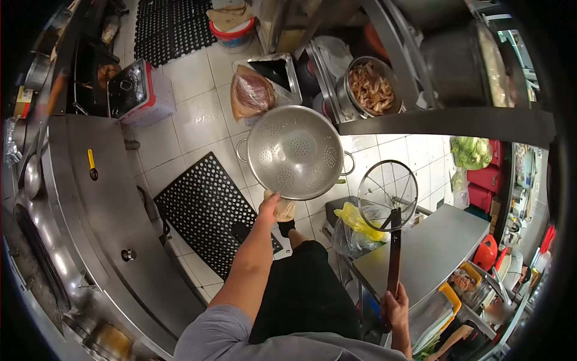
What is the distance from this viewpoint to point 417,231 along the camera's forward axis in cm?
68.3

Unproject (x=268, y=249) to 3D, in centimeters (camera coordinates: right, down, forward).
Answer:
(-2.9, 17.5, 45.8)

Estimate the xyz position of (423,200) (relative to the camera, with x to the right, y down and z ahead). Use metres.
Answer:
(1.261, 0.155, 1.252)

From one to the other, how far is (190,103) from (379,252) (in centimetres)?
123.6

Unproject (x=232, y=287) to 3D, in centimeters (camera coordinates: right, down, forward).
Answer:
(-9.0, 19.9, 30.2)

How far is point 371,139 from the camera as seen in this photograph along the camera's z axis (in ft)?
3.591

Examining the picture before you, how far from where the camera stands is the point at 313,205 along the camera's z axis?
3.631ft

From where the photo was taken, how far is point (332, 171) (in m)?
0.618

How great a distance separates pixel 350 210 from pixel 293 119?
44.2 cm

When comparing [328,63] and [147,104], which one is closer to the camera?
[328,63]

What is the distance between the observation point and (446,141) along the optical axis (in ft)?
3.683

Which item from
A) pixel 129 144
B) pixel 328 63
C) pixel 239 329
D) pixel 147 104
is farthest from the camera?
pixel 129 144

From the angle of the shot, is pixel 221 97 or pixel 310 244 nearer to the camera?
pixel 310 244

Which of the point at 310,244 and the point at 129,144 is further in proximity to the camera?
the point at 129,144

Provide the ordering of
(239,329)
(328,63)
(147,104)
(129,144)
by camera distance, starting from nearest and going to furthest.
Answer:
(239,329)
(328,63)
(147,104)
(129,144)

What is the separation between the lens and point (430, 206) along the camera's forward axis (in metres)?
1.256

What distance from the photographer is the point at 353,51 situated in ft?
1.447

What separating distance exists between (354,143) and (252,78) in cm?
83.3

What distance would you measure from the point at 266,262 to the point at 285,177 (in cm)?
38.2

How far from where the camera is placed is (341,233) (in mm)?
821

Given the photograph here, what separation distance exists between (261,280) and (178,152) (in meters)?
0.879

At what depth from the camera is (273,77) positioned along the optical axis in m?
0.653

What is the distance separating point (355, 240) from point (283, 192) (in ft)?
1.284
